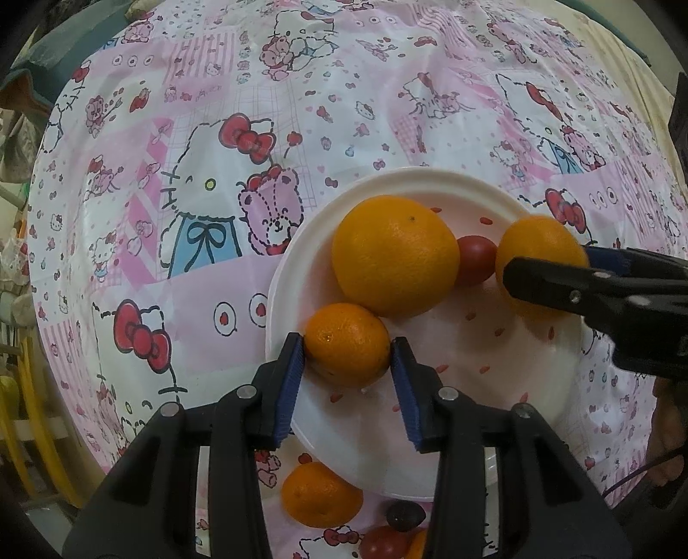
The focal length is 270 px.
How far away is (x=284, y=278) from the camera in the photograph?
134mm

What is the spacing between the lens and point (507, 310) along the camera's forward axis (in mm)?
153

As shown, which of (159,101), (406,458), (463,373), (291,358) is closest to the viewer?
(291,358)

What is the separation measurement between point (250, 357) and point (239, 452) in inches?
3.44

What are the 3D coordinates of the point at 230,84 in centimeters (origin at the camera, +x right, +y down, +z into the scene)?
(-11.2, -18.8, 19.1)

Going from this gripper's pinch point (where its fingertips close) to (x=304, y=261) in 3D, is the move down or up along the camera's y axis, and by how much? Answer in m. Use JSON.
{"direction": "up", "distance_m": 0.042}

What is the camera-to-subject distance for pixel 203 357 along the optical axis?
0.13 m

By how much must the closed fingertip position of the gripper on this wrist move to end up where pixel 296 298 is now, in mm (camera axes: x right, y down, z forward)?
(-26, -23, 6)

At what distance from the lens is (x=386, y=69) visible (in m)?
0.20

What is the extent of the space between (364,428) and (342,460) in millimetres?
25

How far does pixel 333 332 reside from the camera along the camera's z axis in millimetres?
110

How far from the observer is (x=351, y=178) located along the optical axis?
167 millimetres

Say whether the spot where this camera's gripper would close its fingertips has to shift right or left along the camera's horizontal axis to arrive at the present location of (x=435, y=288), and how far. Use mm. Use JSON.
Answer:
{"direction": "right", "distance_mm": 42}

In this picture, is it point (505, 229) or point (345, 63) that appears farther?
point (345, 63)

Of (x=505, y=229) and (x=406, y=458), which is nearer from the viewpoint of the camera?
(x=406, y=458)

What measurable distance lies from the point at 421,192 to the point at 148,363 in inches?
7.80

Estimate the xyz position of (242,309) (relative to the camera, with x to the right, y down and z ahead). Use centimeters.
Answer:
(-5.7, 1.9, 13.8)

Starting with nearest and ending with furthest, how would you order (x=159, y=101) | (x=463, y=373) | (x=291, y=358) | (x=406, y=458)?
(x=291, y=358)
(x=406, y=458)
(x=463, y=373)
(x=159, y=101)

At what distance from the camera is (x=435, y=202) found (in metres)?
0.16

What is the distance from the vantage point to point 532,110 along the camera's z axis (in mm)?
188

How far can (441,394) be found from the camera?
7.5 centimetres

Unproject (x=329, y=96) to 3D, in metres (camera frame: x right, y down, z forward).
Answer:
(-0.013, -0.139, 0.172)

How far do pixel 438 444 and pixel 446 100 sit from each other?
0.25m

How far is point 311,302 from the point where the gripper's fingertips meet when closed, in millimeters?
29

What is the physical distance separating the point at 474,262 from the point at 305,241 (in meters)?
0.10

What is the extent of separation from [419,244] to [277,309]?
0.08m
